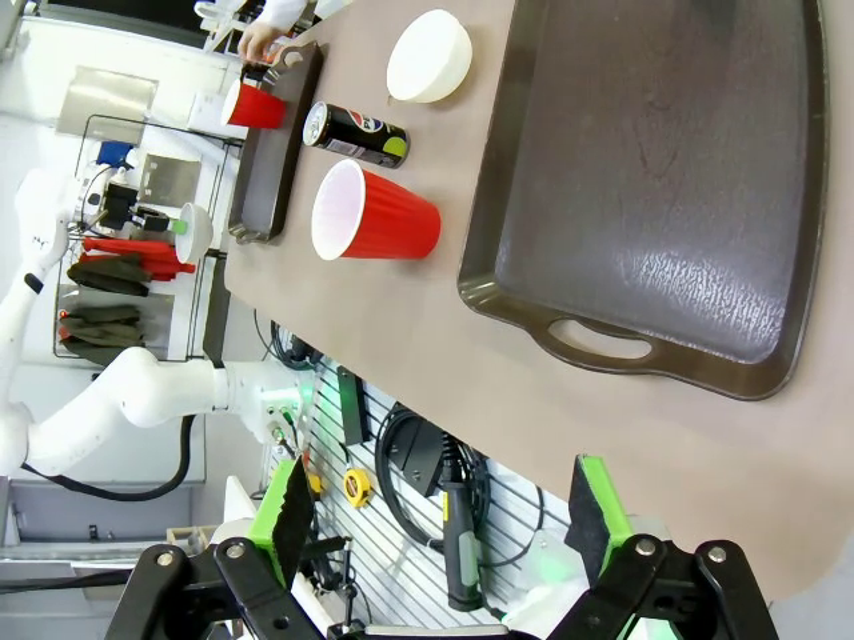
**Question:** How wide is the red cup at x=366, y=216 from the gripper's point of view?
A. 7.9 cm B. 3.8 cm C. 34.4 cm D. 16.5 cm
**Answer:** A.

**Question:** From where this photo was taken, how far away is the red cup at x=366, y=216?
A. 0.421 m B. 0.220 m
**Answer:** A.

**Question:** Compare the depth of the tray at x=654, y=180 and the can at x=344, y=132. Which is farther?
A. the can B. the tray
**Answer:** A.

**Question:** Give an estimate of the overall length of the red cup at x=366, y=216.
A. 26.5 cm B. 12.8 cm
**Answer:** B.

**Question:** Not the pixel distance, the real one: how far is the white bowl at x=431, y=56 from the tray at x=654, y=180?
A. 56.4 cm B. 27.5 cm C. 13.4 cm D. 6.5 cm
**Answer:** B.

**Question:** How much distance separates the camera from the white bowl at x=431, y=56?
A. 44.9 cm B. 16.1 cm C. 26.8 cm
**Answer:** A.

